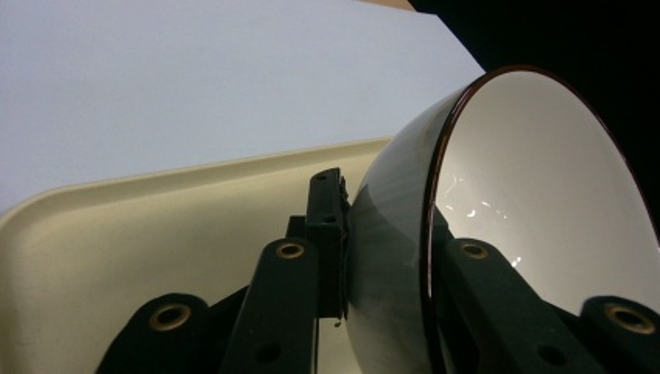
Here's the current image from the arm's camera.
* **excess range of the surface at (182, 136) relative to the tray at (156, 234) (centimeters):** 4.5
* **depth at the surface at (623, 164) (centimeters):** 15.3
* **distance between the surface at (17, 314) and the tray at (156, 234) (centimeters):** 6.0
